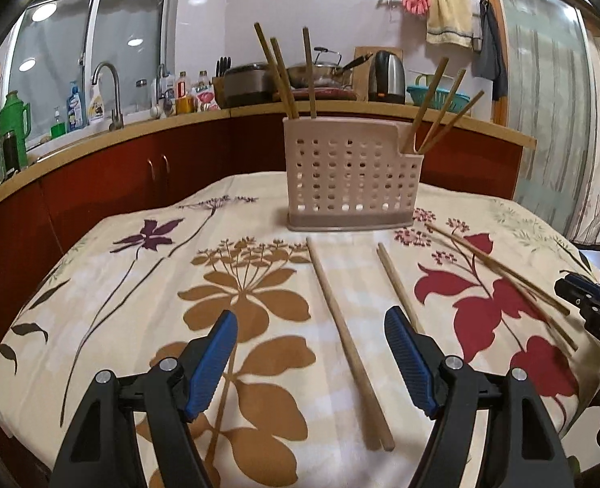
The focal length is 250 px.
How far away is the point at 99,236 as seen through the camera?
35.5cm

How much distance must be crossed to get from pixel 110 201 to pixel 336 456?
792 mm

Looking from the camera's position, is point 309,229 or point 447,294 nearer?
point 447,294

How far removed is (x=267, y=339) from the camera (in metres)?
0.182

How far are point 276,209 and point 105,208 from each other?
0.564 m

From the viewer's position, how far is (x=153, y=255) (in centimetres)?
29.0

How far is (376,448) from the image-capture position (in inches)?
4.09

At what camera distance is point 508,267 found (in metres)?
0.226

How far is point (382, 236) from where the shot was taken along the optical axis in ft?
1.037

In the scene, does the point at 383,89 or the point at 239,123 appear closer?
the point at 383,89

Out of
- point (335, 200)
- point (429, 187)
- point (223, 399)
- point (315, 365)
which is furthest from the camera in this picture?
point (429, 187)

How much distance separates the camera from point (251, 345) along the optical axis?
0.176 m

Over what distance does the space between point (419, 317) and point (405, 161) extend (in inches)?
7.83

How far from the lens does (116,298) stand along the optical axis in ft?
0.714

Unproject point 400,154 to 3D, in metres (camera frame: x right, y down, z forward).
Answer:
(0.126, -0.114, 0.281)

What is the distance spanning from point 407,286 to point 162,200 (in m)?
0.797

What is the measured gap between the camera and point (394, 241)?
0.304 m

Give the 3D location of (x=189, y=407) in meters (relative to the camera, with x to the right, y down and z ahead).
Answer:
(-0.035, 0.050, 0.058)

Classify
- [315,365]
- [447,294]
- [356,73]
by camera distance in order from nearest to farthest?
[315,365] < [447,294] < [356,73]

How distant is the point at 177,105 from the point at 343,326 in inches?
53.88

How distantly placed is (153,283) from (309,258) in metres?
0.181

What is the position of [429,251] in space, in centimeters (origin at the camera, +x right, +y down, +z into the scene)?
(16.3, 0.8, 28.3)

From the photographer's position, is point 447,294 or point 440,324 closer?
point 440,324
